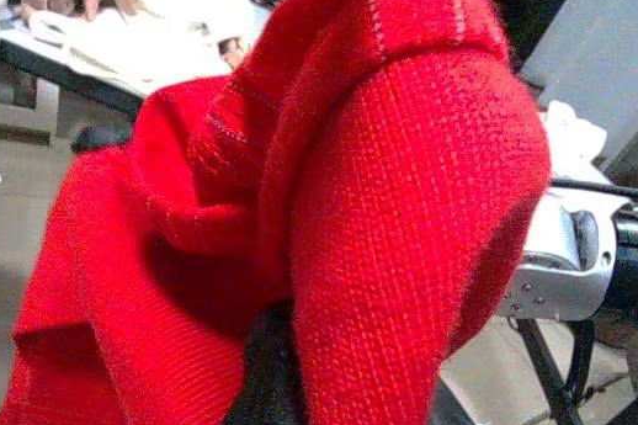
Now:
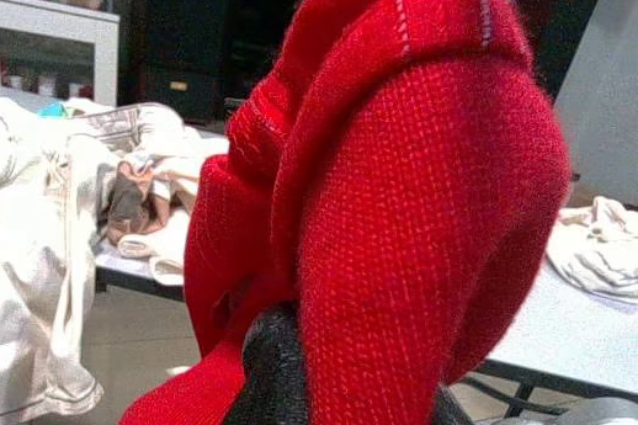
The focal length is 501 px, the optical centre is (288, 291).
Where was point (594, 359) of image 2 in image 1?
hidden
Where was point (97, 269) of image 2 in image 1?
[1, 41]
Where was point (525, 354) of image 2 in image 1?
hidden
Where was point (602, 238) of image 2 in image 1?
hidden
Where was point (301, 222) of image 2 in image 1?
on the gripper
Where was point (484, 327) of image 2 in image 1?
on the gripper
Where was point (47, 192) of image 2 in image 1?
out of view
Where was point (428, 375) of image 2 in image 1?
on the gripper
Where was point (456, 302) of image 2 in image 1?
on the gripper
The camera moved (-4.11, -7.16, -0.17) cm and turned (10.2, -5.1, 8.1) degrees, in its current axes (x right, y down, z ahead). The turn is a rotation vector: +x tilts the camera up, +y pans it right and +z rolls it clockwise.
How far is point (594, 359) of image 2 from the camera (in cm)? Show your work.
Same point in image 1: hidden, so can't triangulate
Estimated depth ~ 48.3 cm
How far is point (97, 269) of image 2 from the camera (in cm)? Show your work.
Same point in image 1: (1, 41)
Lens distortion: small
With the camera's turn undone = (1, 41) rotated by (-10.2, 5.1, -8.1) degrees = (50, 187)
Parallax in y = 187 - 269 = -82 px
Pixels from centre = 187 - 291 = -104 px
Depth = (focal length * move down - pixels from centre * move ahead) / parallax = (501 * (-7.16) - (-104) * (-0.17)) / (-82) = (-3587.16 - 17.68) / (-82) = -3604.84 / (-82) = 44.0 cm
